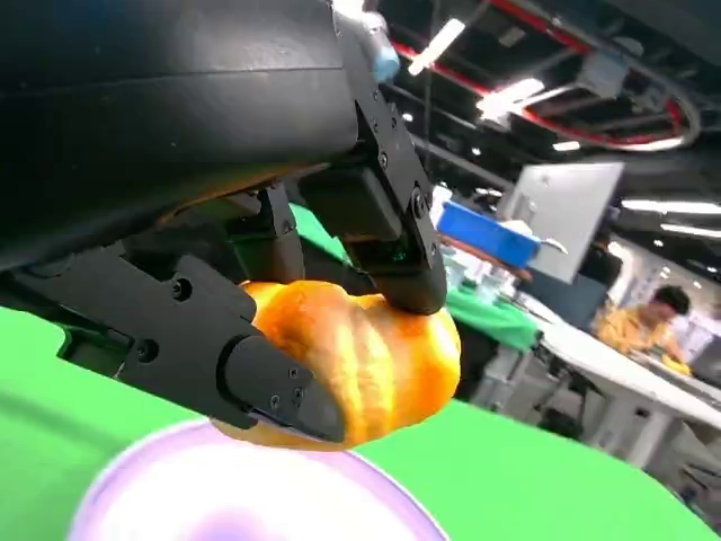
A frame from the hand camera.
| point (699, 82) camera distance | 4.1 m |
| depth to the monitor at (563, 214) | 1.3 m |
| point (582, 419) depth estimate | 2.8 m |
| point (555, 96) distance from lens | 5.3 m |
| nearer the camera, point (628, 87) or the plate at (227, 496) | The plate at (227, 496) |
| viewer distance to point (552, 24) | 4.0 m |
